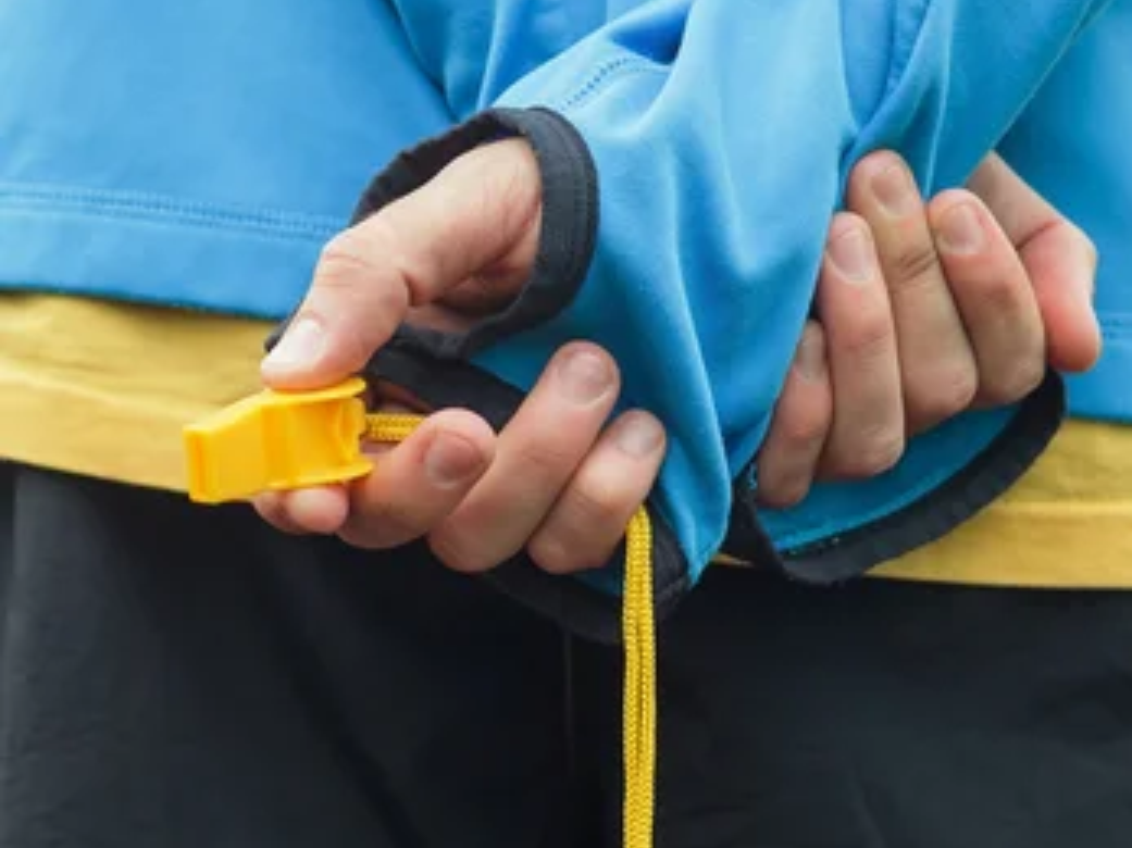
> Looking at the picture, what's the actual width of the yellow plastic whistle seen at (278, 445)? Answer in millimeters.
Around 23 millimeters
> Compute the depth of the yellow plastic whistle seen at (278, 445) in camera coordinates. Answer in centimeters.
Around 78.9 centimeters
